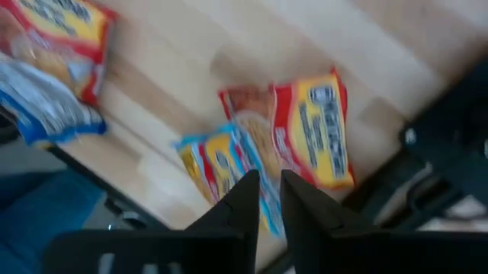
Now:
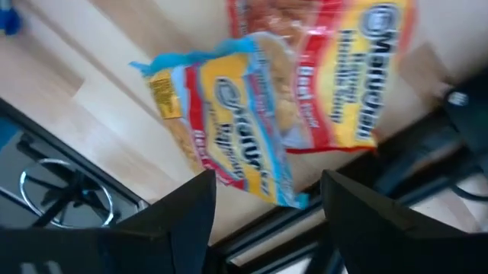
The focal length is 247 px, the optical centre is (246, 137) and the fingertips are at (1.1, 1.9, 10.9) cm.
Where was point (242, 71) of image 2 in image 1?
[228, 143]
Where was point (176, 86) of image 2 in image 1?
[195, 156]
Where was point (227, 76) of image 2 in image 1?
[220, 148]
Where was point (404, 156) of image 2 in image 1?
[382, 188]
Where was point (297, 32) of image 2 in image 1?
[268, 112]
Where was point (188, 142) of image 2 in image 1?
[209, 193]
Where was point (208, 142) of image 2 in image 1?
[219, 192]
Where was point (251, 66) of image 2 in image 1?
[232, 140]
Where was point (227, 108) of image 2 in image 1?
[225, 168]
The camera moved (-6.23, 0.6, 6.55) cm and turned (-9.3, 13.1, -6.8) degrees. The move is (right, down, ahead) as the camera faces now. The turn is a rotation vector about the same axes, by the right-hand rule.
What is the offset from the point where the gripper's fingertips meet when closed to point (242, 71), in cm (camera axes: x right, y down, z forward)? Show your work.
In image 1: (228, 143)
Lens distortion: small
With the camera's turn undone = (228, 143) rotated by (9.3, -13.1, 6.8) degrees = (171, 96)
Parallax in x = 171 - 242 = -71 px
Pixels from centre = 171 - 246 = -75 px
Depth = (focal length * move right - pixels from centre * move ahead) / parallax = (247 * (-6.23) - (-75) * 6.55) / (-71) = (-1538.81 - (-491.25)) / (-71) = -1047.56 / (-71) = 14.8 cm
Right of the camera = (x - centre x) * depth / focal length = (242 - 246) * 14.8 / 247 = -0.2 cm
Down from the camera = (y - centre y) * depth / focal length = (71 - 137) * 14.8 / 247 = -4.0 cm
From the fingertips = (right, down, depth) - fingertips = (-0.2, -4.0, 14.8) - (1.1, 1.9, 10.9) = (-1.3, -5.9, 3.9) cm
Would the fingertips close on that exact spot? no
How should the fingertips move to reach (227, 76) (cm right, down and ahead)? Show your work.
In image 1: (220, 148)
Lens distortion: small
With the camera's turn undone = (220, 148) rotated by (9.3, -13.1, 6.8) degrees = (161, 100)
Parallax in x = 161 - 227 = -66 px
Pixels from centre = 161 - 246 = -85 px
Depth = (focal length * move right - pixels from centre * move ahead) / parallax = (247 * (-6.23) - (-85) * 6.55) / (-66) = (-1538.81 - (-556.75)) / (-66) = -982.06 / (-66) = 14.9 cm
Right of the camera = (x - centre x) * depth / focal length = (227 - 246) * 14.9 / 247 = -1.1 cm
Down from the camera = (y - centre y) * depth / focal length = (76 - 137) * 14.9 / 247 = -3.7 cm
From the fingertips = (right, down, depth) - fingertips = (-1.1, -3.7, 14.9) - (1.1, 1.9, 10.9) = (-2.2, -5.6, 4.0) cm
Would the fingertips close on that exact spot? no
